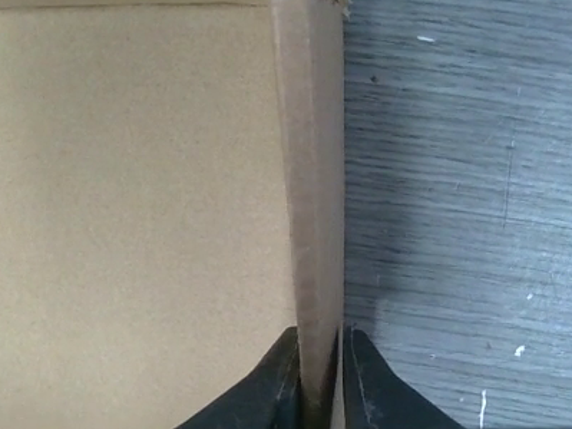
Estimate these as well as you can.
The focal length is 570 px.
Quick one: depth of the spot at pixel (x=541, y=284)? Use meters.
approximately 0.151 meters
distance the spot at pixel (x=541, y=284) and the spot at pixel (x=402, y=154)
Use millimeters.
approximately 54 millimeters
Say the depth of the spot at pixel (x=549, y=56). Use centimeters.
approximately 13.4 centimeters
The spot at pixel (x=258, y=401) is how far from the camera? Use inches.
approximately 3.6 inches
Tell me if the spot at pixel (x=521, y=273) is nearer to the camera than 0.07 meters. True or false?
false
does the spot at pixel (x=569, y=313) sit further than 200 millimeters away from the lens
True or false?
false
